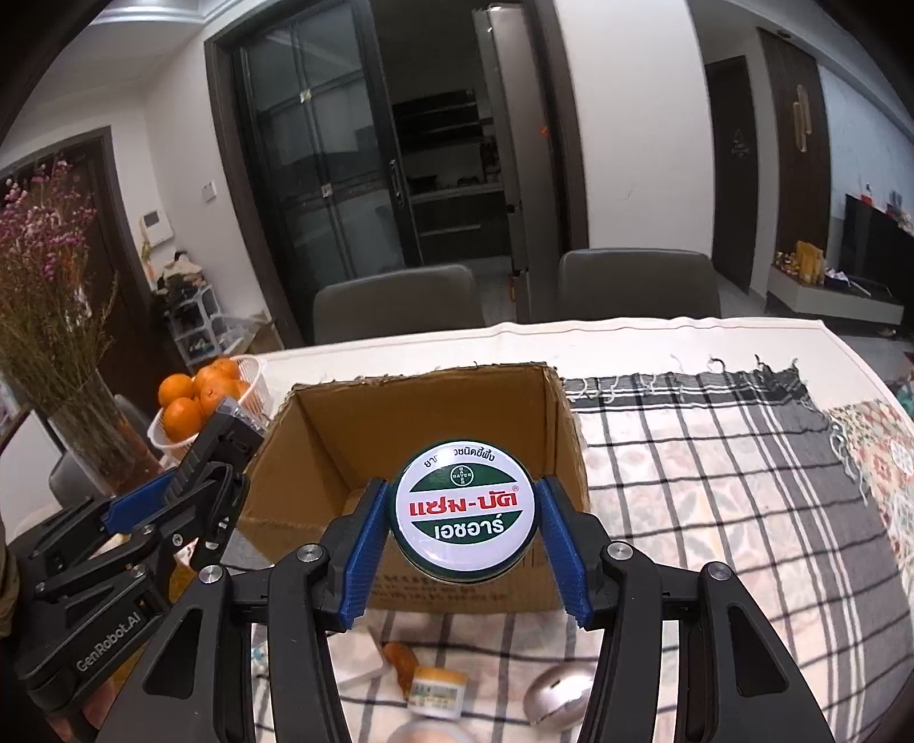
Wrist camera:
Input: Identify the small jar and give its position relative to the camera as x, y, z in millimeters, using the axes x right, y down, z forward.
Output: -17, 204, 176
